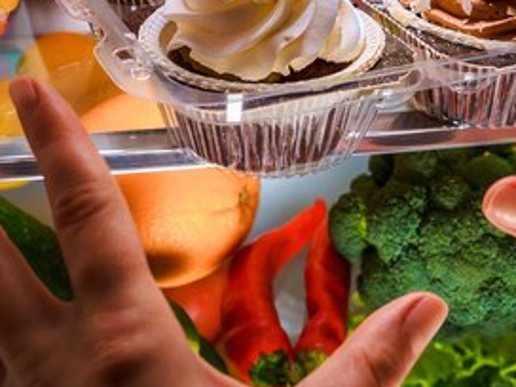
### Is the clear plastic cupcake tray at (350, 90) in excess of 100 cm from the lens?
No.

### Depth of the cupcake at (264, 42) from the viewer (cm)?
66.5 cm.

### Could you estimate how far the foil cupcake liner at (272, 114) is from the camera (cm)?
65.5 cm.

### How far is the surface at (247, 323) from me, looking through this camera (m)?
0.838 m.

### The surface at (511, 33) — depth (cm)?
69.8 cm.

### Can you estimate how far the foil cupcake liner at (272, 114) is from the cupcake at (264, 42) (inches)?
1.1 in.

